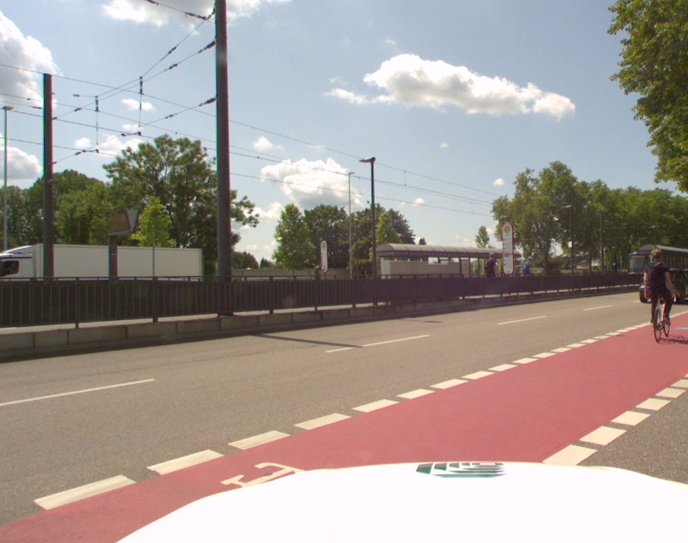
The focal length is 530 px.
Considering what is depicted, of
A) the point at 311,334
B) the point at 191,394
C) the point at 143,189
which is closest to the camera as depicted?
the point at 191,394

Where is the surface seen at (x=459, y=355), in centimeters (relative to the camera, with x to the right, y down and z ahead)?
(203, 143, 897)

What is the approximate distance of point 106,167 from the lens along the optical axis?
5626 centimetres

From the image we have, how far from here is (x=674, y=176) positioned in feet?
79.8

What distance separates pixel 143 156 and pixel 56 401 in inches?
2160

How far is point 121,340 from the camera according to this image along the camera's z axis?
1156 centimetres

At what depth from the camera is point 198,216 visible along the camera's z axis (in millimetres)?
59842

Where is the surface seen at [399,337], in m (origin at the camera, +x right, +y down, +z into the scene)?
(1.30, 1.42, 11.70)

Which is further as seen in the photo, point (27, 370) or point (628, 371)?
point (27, 370)

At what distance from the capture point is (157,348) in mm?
11308

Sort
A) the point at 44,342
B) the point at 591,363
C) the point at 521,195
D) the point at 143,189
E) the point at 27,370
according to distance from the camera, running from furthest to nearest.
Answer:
the point at 521,195 → the point at 143,189 → the point at 44,342 → the point at 27,370 → the point at 591,363

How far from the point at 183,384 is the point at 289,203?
46443mm

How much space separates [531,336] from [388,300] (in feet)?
21.7

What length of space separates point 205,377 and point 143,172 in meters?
56.3

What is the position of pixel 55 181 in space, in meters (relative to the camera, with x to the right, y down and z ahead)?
(-10.12, -3.28, 21.95)

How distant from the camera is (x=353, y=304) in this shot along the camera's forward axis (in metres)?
15.9

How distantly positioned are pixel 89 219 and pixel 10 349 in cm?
5608

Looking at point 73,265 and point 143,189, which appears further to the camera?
point 143,189

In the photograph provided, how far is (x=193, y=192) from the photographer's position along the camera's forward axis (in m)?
68.8

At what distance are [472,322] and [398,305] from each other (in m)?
3.33

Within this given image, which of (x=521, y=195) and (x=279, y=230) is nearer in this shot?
(x=279, y=230)

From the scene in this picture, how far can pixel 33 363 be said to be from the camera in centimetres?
990

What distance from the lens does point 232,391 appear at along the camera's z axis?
7061 mm
